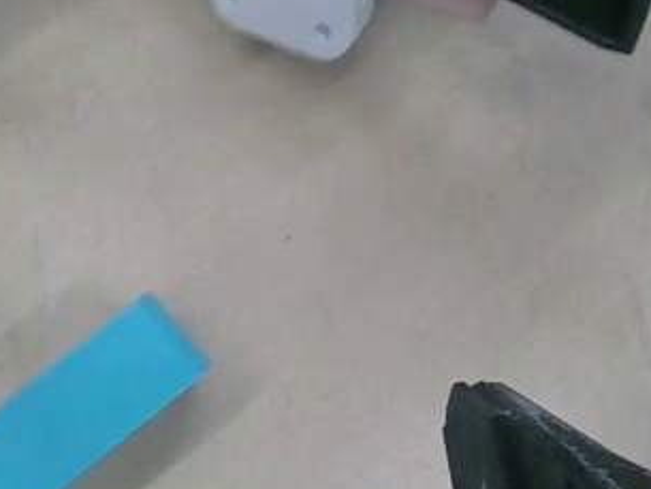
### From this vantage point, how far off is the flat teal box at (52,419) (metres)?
Approximately 0.259 m.

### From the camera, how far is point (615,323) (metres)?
Estimated at 0.372 m.

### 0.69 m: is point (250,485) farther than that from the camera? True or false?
False.

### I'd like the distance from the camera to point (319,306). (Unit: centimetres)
Looks like 33.9 cm.

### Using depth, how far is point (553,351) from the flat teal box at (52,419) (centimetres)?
roughly 19.6 cm

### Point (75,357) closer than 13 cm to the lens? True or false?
False.

